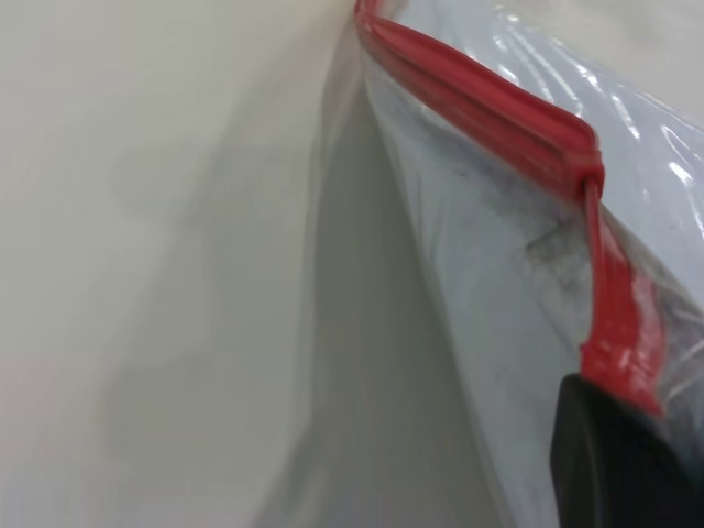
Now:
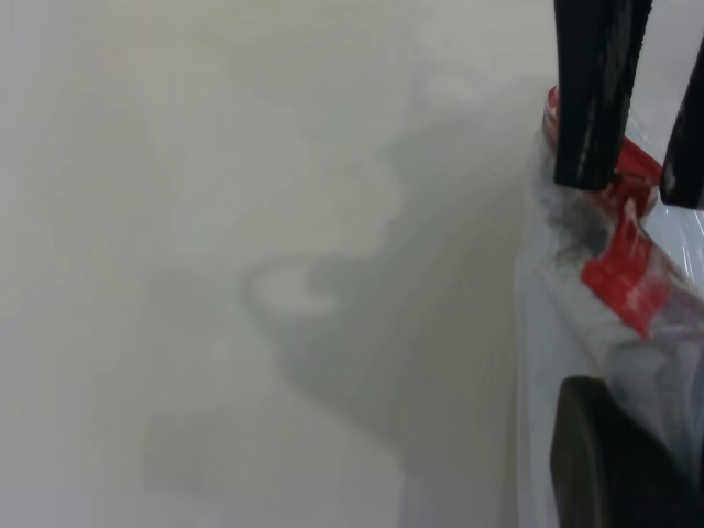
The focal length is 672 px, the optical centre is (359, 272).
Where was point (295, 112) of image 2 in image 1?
out of view
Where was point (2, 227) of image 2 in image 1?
out of view
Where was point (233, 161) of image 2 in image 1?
out of view
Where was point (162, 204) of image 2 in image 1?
out of view
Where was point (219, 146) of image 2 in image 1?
out of view
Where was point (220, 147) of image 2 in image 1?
out of view
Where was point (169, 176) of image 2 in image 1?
out of view
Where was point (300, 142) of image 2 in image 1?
out of view
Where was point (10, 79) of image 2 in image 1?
out of view
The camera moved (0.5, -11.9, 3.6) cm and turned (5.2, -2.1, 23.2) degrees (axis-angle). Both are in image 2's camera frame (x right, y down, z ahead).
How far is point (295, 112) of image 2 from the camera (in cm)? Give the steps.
Same point in image 1: out of view, so can't triangulate
Depth by eye ≈ 24.4 cm
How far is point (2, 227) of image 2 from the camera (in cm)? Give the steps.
Same point in image 1: out of view, so can't triangulate
Depth by eye ≈ 21.5 cm
